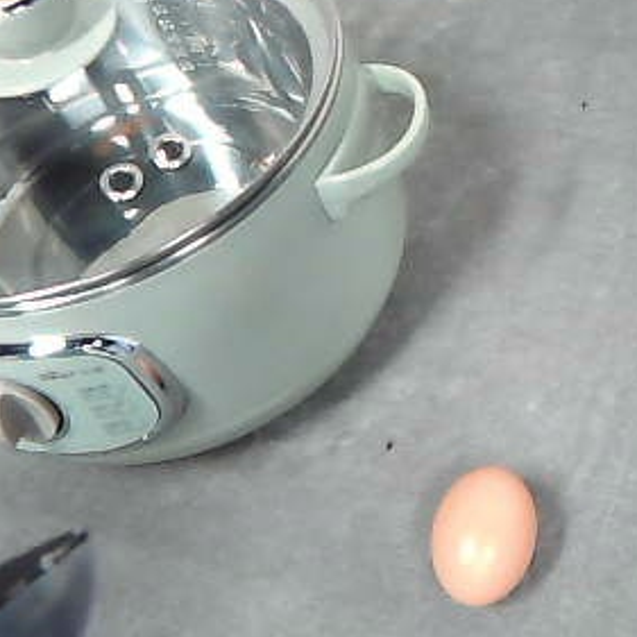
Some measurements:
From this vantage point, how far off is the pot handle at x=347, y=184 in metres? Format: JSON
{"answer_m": 0.408}

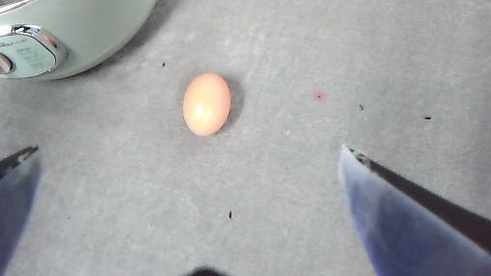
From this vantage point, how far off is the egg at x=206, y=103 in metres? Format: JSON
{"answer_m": 0.379}

